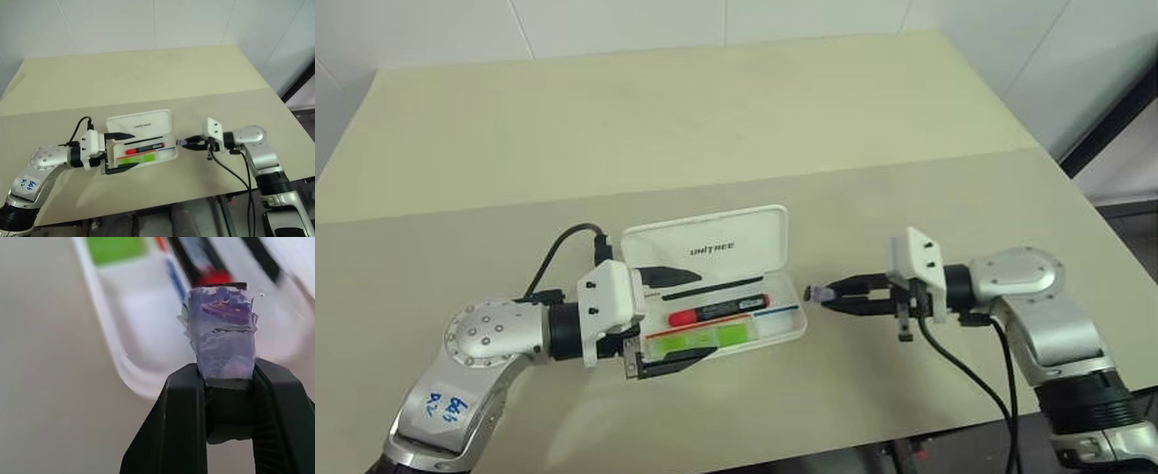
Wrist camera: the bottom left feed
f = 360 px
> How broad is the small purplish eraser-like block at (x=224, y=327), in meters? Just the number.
0.017
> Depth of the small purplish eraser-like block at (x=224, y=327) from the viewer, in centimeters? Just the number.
9.4
